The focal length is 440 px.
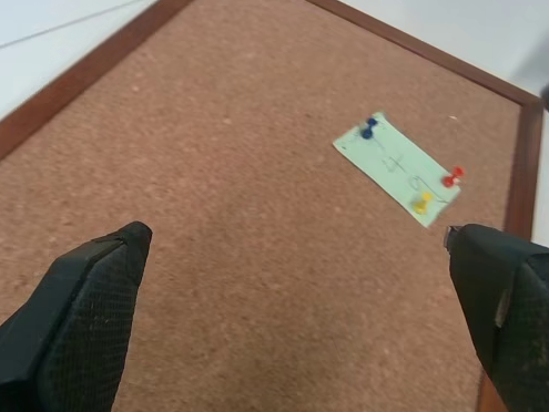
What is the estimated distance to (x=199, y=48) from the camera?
0.29 metres

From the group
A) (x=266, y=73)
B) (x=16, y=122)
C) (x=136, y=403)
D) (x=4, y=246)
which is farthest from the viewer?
(x=266, y=73)

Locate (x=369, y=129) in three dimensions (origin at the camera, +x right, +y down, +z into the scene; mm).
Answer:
(60, -49, 278)

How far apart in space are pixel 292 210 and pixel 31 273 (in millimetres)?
128

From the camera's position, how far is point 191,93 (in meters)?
0.27

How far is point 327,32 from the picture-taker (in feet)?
1.09

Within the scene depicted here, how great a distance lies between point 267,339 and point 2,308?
111mm

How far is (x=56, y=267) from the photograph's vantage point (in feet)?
0.24

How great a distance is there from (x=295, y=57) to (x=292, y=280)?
17.2 cm

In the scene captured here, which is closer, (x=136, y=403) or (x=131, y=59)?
(x=136, y=403)

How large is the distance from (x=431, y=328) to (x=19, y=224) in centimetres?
20.2

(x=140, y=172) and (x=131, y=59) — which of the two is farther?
(x=131, y=59)

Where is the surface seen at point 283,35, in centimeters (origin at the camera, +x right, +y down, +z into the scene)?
(0.7, -12.5, 31.8)

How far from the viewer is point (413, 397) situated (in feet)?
0.64

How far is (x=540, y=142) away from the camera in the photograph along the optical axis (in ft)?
1.04

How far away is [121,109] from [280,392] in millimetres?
173

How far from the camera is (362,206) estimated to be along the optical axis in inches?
9.75

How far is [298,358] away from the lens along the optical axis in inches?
7.56

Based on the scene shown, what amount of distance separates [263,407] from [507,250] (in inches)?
5.18

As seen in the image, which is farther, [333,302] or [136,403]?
[333,302]

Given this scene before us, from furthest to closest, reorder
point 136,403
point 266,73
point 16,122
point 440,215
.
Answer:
point 266,73 > point 440,215 > point 16,122 > point 136,403

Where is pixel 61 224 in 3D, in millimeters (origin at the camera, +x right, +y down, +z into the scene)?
(-99, 9, 199)

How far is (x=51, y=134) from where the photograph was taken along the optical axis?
22.5 centimetres
